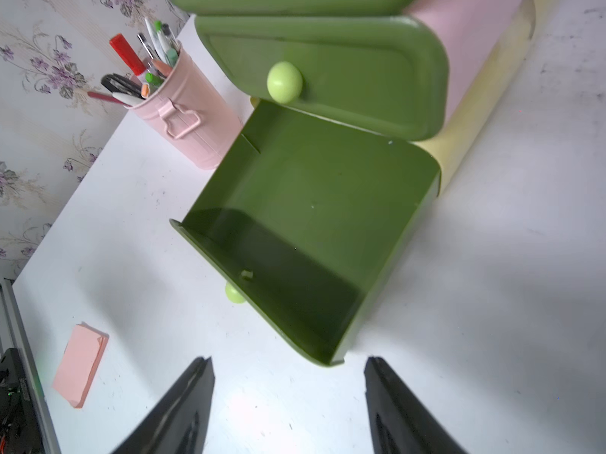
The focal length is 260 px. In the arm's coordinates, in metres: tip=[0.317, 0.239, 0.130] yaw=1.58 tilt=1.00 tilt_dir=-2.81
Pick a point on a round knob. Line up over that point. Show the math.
Round knob: pixel (284, 74)
Spot straight below the gripper: (355, 367)
Offset right in the image ≈ -0.001 m
Offset up in the image ≈ 0.157 m
Image right, in the arm's axes = (cos(yaw), sin(yaw)) = (cos(1.58), sin(1.58)) = (-0.009, 1.000)
Image up, in the arm's axes = (-sin(yaw), cos(yaw)) = (-1.000, -0.009)
Move = offset right × image right + offset up × image up = -0.001 × (-0.009, 1.000) + 0.157 × (-1.000, -0.009) = (-0.157, -0.002) m
Goal = tip + move = (0.317, 0.239) + (-0.157, -0.002) = (0.160, 0.237) m
Distance to move = √((-0.157)² + (-0.002)²) = 0.157 m
Lined up already (within 0.02 m)? 0.157 ≥ 0.02, so no
